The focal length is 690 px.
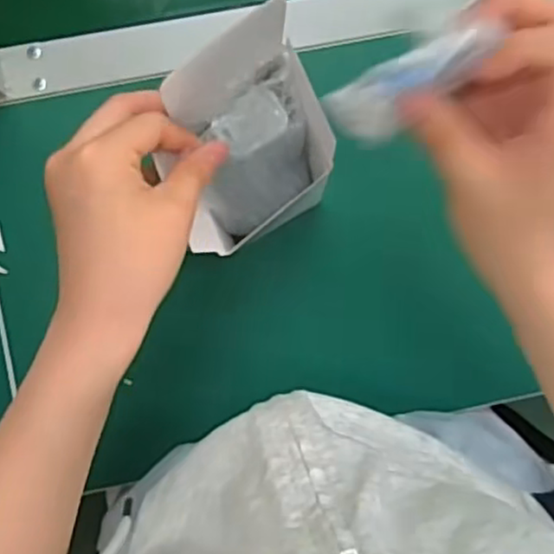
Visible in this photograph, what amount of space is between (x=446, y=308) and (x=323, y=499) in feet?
0.876

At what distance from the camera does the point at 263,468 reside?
12.74 inches

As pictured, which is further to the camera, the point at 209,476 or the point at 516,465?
the point at 516,465

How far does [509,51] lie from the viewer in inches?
9.87

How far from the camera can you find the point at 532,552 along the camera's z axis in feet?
0.788

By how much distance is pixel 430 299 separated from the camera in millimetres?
527

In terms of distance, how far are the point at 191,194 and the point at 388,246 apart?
9.69 inches

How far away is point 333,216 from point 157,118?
240 mm

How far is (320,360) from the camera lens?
537mm

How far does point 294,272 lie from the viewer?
0.534 meters

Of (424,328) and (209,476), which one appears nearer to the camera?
(209,476)

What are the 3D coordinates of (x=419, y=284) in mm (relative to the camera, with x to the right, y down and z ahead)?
(110, 4, 528)

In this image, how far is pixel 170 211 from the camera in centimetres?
31.1

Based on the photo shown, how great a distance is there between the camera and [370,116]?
28.3 cm

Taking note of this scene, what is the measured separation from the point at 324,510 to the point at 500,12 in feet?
0.688

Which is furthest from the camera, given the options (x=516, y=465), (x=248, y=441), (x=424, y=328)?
(x=424, y=328)

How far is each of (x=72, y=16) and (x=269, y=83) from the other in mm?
462

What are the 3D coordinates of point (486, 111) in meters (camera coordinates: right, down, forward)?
(0.082, -0.066, 0.264)

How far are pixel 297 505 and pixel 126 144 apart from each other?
0.169 meters

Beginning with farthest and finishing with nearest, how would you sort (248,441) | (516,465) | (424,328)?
(424,328), (516,465), (248,441)

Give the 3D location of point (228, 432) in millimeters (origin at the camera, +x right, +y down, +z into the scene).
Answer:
(-24, 79, 362)

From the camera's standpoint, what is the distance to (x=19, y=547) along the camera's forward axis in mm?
309
